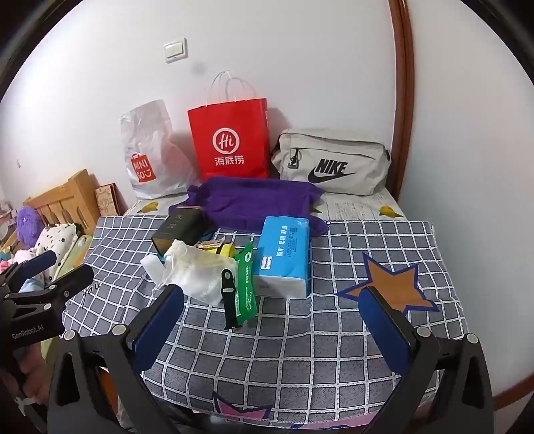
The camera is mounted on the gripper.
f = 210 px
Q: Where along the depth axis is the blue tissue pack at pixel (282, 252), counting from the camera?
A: 334 millimetres
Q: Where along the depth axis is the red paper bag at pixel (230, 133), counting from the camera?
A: 559 millimetres
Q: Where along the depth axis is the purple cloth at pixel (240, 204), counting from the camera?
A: 566 millimetres
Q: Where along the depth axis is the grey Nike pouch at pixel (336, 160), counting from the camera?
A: 554 millimetres
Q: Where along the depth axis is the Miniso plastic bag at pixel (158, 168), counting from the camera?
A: 548 millimetres
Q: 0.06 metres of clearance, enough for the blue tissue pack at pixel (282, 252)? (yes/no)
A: no
